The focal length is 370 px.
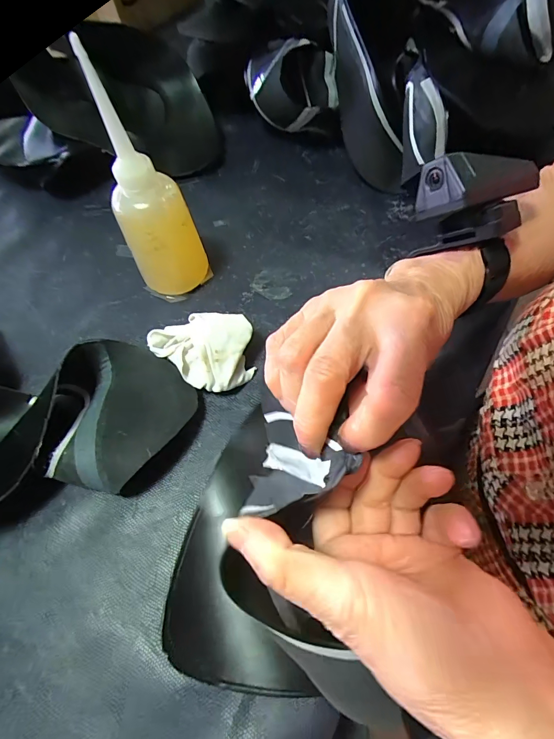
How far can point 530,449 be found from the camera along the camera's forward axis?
232 millimetres

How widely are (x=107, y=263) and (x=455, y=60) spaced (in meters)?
0.39

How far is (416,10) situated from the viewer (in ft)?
1.21

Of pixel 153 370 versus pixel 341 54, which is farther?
pixel 341 54

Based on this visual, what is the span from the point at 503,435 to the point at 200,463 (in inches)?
8.53

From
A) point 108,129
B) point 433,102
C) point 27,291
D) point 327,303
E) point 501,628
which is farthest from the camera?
point 27,291

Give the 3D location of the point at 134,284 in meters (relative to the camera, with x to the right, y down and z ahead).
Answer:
(-0.141, -0.084, 0.365)

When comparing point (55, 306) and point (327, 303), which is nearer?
point (327, 303)

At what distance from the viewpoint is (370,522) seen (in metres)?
0.18

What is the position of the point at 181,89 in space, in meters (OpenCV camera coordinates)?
(-0.109, -0.320, 0.423)

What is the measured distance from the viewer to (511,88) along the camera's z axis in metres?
0.34

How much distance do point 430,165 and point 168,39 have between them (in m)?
0.41

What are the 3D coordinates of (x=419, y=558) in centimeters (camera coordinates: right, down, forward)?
(6.7, 8.9, 17.3)

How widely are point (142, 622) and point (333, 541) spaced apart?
0.494 ft

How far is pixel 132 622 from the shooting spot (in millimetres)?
237

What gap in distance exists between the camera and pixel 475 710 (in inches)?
4.42

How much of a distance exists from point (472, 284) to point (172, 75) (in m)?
0.43

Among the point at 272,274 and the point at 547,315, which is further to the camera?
the point at 272,274

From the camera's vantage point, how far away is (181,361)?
0.30 m

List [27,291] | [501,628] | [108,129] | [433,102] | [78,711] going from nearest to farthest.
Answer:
[501,628], [78,711], [108,129], [433,102], [27,291]

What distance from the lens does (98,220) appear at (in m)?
0.41

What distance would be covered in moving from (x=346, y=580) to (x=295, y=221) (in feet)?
1.16

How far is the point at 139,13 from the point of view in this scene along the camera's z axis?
54.3 centimetres
